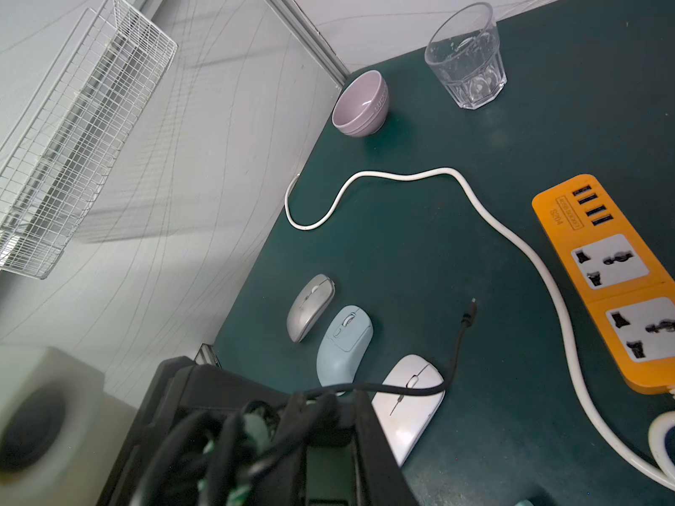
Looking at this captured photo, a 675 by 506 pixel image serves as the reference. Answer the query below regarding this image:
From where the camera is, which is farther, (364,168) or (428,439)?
(364,168)

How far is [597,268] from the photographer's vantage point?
22.9 cm

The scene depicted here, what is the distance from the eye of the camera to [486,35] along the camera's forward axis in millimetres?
331

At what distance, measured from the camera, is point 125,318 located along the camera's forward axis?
0.576 meters

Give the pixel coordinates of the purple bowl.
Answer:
(363, 105)

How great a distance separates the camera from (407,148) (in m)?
0.476

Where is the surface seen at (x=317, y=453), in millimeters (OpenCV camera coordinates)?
(-5, 48, 74)

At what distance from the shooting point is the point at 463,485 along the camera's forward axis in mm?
256

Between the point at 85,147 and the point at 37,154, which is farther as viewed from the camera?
the point at 85,147

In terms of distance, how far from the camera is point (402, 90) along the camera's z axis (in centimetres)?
55.3

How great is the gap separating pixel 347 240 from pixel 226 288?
14.65 inches

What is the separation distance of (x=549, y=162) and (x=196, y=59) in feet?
2.041

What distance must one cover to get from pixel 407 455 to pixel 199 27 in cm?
73.5

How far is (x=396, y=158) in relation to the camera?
485mm

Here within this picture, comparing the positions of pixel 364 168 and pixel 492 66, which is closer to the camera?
pixel 492 66

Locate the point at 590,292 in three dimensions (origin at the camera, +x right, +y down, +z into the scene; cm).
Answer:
(19.4, 2.8, 22.8)

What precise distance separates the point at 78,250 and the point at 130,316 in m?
0.156

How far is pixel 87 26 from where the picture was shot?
1.428 ft
